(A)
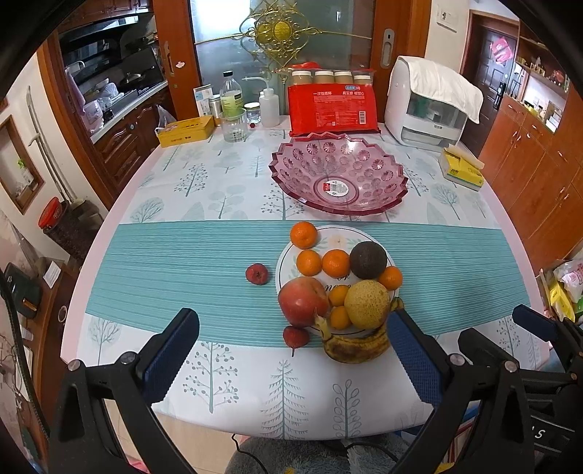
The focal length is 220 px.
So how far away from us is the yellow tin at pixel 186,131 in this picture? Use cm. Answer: I'd say 59.0 centimetres.
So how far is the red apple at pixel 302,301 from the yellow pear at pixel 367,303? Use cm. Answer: Roughly 8.0 centimetres in a straight line.
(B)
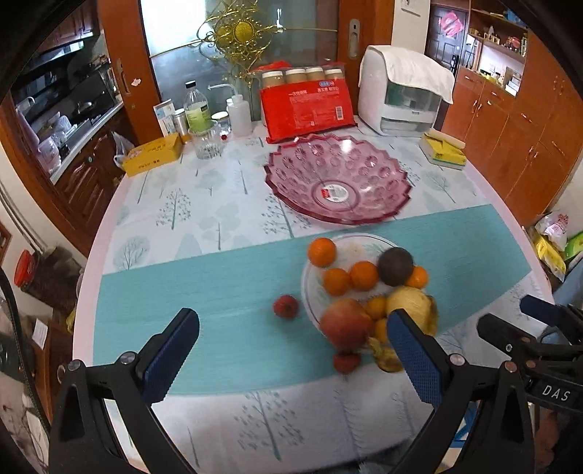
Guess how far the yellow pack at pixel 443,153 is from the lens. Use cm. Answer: Close to 48.9 centimetres.
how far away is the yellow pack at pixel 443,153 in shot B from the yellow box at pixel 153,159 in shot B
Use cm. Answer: 83.0 centimetres
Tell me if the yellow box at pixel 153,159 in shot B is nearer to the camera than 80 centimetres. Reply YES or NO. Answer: YES
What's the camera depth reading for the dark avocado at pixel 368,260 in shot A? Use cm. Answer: That's 29.7 centimetres.
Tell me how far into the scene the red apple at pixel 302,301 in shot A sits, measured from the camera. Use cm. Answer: It's 26.9 centimetres away.
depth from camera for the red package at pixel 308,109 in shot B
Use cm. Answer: The depth is 51.9 centimetres.
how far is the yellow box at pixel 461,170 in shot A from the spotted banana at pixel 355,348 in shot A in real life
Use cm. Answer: Estimated: 56.5 centimetres.
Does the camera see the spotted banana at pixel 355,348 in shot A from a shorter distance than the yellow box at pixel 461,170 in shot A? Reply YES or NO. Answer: YES
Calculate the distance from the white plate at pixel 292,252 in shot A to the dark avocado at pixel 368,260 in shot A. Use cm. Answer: roughly 13.3 centimetres
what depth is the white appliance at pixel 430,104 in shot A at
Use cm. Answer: Depth: 45.6 centimetres.
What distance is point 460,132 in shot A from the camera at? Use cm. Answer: Somewhere near 50.0 centimetres.
